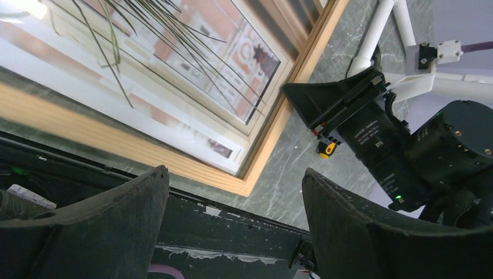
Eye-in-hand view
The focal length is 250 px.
Question: if the hand moves 13 centimetres straight ahead, does it still fall short of the wooden strip seen at [324, 27]
Answer: yep

Question: if the hand moves 12 centimetres straight ahead, does it still fall short of the wooden moulding
Answer: nope

Question: What left-right shift would put the TCP in line with the wooden moulding? Tell me briefly.
Answer: 16.0 centimetres left, approximately.

Question: The gripper must shift which way to line up with the wooden strip seen at [324, 27], left or right? Tell me briefly.
Answer: Right, no doubt.

